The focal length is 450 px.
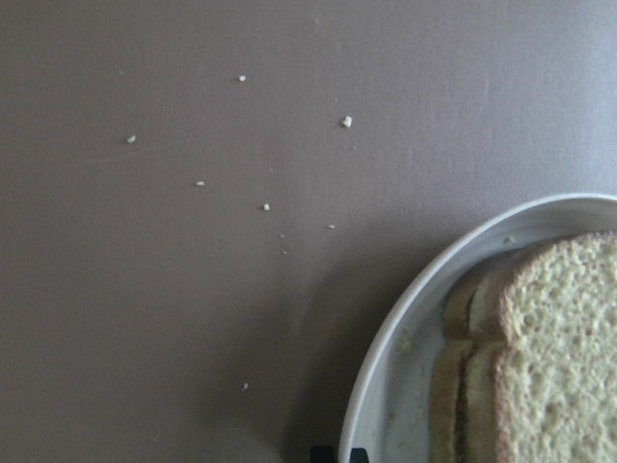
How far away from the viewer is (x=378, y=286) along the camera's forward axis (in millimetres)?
170

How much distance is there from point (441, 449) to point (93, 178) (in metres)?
0.151

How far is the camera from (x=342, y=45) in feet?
0.539

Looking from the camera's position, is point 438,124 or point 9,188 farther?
point 438,124

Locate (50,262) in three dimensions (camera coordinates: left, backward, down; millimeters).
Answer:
(78, -135, 9)

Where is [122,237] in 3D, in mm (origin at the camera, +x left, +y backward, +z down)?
(59, -141, 1)

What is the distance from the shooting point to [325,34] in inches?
6.37

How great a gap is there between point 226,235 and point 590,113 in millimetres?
174

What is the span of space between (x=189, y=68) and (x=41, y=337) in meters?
0.096

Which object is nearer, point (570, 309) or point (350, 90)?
point (570, 309)

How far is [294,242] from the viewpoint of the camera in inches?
6.27

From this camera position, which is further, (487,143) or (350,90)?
(487,143)

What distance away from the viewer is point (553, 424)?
5.49 inches

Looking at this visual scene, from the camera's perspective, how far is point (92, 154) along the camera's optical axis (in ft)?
0.453

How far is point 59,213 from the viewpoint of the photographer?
0.136 metres

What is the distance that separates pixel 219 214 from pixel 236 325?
0.126 ft

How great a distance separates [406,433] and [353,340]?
0.041 meters

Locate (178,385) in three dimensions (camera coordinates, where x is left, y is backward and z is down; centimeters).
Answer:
(4.3, -14.8, 5.0)

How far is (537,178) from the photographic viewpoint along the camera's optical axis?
0.638 ft

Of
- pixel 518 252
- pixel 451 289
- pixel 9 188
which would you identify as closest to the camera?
pixel 9 188

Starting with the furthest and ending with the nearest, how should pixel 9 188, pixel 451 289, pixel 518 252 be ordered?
1. pixel 451 289
2. pixel 518 252
3. pixel 9 188

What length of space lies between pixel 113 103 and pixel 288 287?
0.083 metres

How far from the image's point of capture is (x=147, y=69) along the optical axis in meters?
0.143
